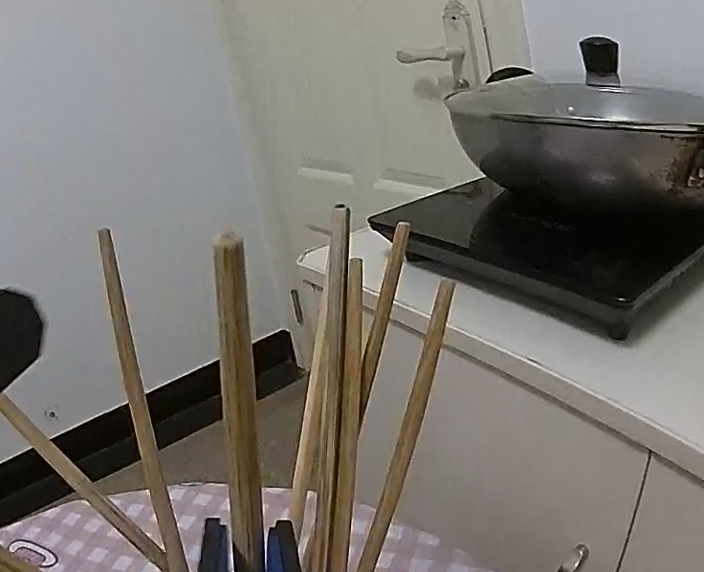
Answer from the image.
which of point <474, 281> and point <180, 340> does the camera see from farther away point <180, 340>
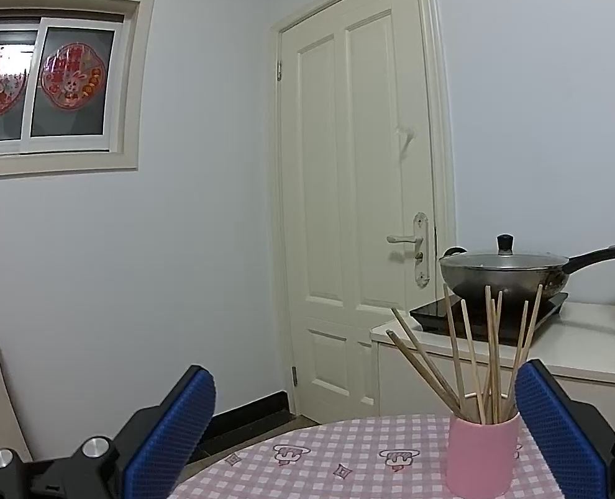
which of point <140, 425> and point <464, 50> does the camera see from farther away point <464, 50>
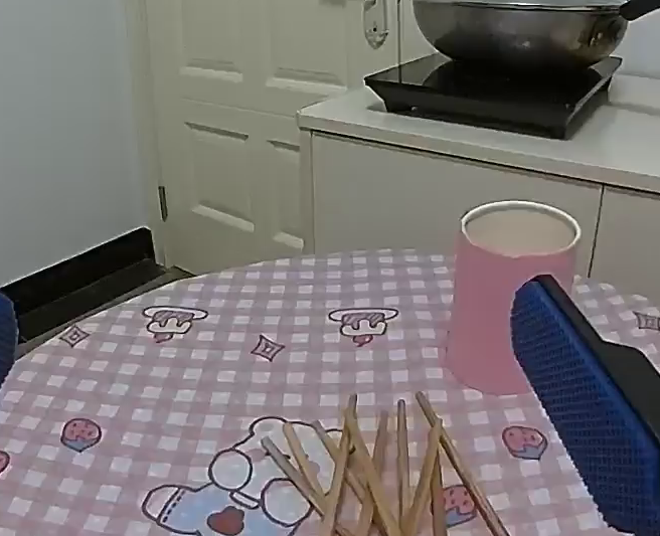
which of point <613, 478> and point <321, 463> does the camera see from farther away point <321, 463>
